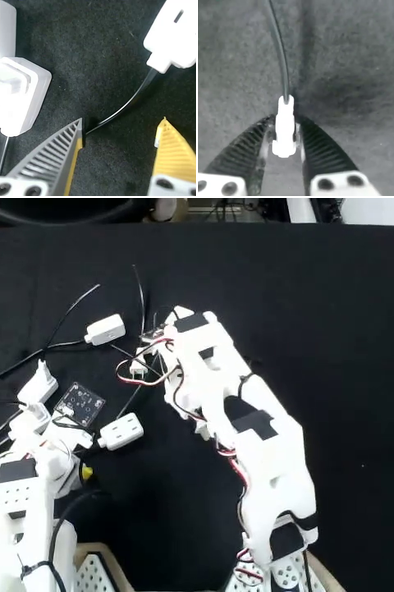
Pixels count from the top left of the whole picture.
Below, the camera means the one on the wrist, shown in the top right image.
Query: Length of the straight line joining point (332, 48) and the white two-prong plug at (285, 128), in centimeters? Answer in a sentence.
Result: That's roughly 5.3 cm.
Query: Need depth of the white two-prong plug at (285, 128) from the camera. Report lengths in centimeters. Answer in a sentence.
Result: It's about 10.9 cm away.
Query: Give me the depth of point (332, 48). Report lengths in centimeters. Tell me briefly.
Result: Close to 8.2 cm.
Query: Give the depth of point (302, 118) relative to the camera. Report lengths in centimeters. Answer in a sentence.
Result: It's roughly 11.9 cm from the lens.
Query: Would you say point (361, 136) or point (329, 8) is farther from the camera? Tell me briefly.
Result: Point (361, 136), by depth.
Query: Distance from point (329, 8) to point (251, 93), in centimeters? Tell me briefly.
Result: Looks like 6.3 cm.
